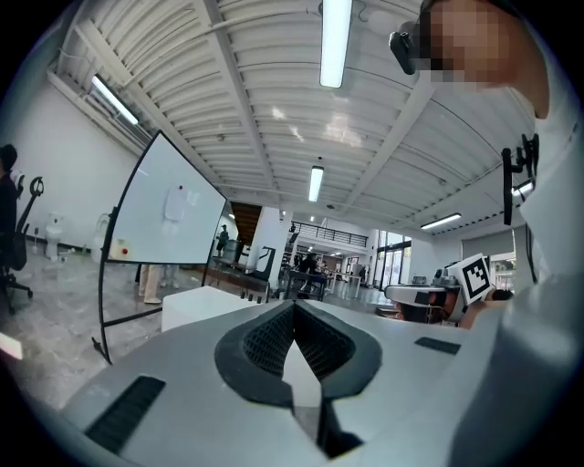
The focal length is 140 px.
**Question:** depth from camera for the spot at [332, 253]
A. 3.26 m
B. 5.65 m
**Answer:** B. 5.65 m

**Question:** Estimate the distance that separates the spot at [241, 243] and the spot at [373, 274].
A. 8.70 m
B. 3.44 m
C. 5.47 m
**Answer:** C. 5.47 m

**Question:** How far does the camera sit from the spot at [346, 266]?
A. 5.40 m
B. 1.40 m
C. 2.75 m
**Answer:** A. 5.40 m

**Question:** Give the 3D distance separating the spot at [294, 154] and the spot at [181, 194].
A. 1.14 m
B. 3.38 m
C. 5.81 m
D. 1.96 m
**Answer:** D. 1.96 m

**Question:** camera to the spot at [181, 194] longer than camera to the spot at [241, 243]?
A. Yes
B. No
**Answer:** B. No

